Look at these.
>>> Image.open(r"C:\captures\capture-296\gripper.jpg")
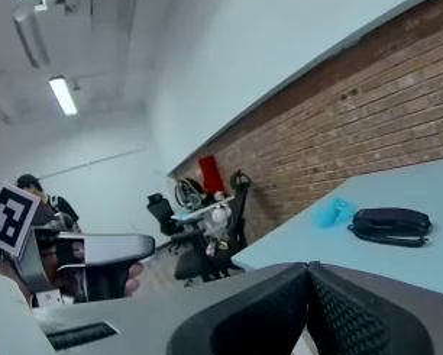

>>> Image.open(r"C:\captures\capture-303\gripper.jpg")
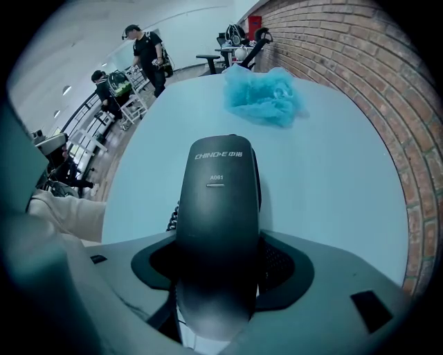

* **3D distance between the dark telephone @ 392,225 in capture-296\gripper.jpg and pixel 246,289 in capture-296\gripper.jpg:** 0.45 m
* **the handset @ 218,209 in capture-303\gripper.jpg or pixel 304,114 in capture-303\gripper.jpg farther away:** Pixel 304,114 in capture-303\gripper.jpg
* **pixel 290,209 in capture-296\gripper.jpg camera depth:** 1.68 m
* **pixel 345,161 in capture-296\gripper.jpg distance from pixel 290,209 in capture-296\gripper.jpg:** 0.71 m
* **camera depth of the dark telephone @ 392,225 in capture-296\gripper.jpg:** 0.37 m
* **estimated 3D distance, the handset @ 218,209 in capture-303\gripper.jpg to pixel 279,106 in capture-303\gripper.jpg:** 0.18 m
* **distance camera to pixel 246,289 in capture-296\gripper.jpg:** 0.09 m
